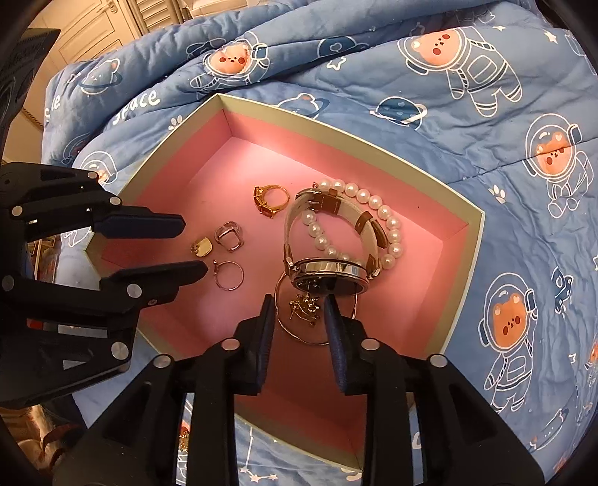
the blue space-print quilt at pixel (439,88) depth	13.8 centimetres.
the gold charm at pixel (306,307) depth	12.9 centimetres.
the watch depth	10.6 centimetres.
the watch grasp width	6.4 centimetres.
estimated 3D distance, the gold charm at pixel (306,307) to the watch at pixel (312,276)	3.2 centimetres.
